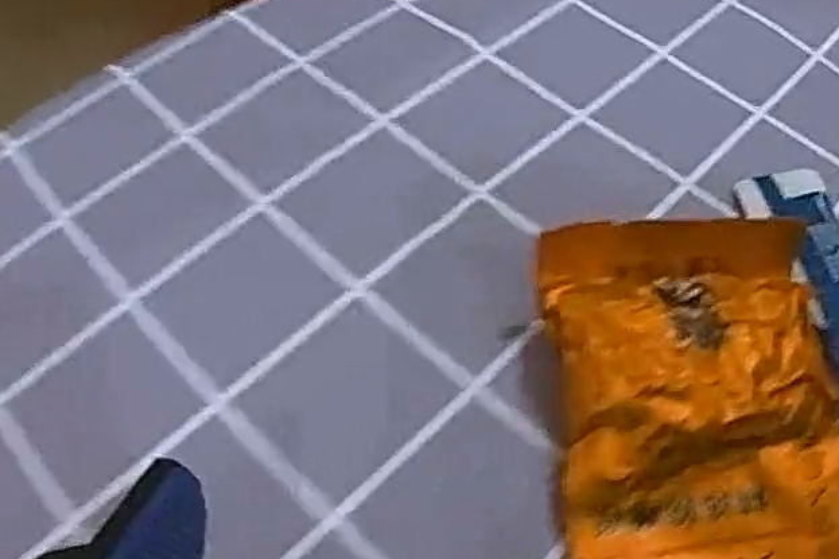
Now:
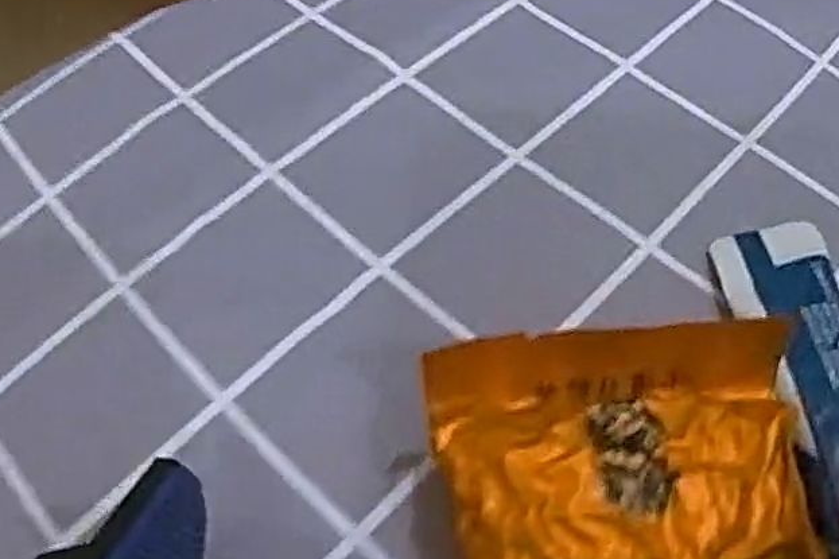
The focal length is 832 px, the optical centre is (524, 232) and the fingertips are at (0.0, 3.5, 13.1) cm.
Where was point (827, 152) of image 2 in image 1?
[823, 122]
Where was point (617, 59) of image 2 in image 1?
[655, 47]
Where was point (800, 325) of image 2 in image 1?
[808, 237]
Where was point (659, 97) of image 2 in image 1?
[688, 77]
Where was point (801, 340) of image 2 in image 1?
[809, 249]
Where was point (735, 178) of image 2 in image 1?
[752, 138]
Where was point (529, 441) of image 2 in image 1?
[617, 298]
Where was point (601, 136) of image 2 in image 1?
[645, 104]
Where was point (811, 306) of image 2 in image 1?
[815, 225]
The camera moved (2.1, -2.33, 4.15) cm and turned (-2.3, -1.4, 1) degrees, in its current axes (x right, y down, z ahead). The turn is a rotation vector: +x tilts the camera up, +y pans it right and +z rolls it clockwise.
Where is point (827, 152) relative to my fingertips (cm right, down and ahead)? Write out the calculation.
Match in image 1: (823, 122)
Lens distortion: small
With the camera's turn undone = (823, 122) rotated by (2.3, 1.4, -1) degrees = (846, 81)
Shift in y = 81 − 152 = -71 px
Pixels from centre = 81 − 232 = -151 px
Depth = (focal length × move down − pixels from centre × move ahead) / shift = (832 × (-2.33) − (-151) × 4.15) / (-71) = (-1938.56 − (-626.65)) / (-71) = -1311.91 / (-71) = 18.5 cm
Right of the camera ≈ 7.1 cm
Down from the camera ≈ -1.9 cm
From the fingertips = (right, down, depth) − fingertips = (7.1, -1.9, 18.5) − (0.0, 3.5, 13.1) = (7.1, -5.4, 5.4) cm
If I closed now, would that point be between the fingertips? no
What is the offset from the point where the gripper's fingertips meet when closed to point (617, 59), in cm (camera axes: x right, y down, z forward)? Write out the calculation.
Match in image 1: (655, 47)
Lens distortion: small
With the camera's turn undone = (655, 47) rotated by (2.3, 1.4, -1) degrees = (674, 8)
Shift in x = 674 − 617 = 57 px
Pixels from centre = 674 − 524 = 150 px
Depth = (focal length × move right − pixels from centre × move ahead) / shift = (832 × 2.1 − 150 × 4.15) / 57 = (1747.2 − 622.5) / 57 = 1124.7 / 57 = 19.7 cm
Right of the camera = (x − centre x) × depth / focal length = (617 − 524) × 19.7 / 832 = 2.2 cm
Down from the camera = (y − centre y) × depth / focal length = (59 − 232) × 19.7 / 832 = -4.1 cm
From the fingertips = (right, down, depth) − fingertips = (2.2, -4.1, 19.7) − (0.0, 3.5, 13.1) = (2.2, -7.6, 6.6) cm
If I closed now, would that point be between the fingertips? no
